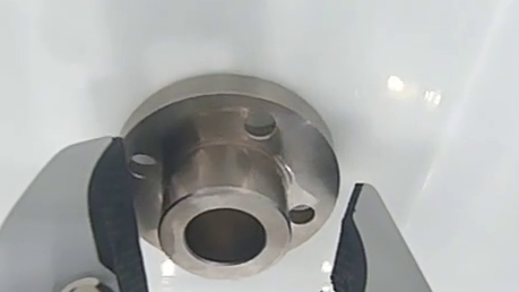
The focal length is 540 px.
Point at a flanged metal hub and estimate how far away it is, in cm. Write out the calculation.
Pixel: (230, 163)
Edges: (213, 74), (254, 274)
Size in pixels = sqrt((254 - 213)**2 + (274 - 74)**2) = 204 px
Physical size ~ 4.8 cm
Distance from the camera = focal length * physical size / size in pixels = 540 * 4.8 / 204 = 12.7 cm
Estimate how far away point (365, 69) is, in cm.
12.1
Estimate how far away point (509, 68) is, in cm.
12.1
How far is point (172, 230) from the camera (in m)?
0.123
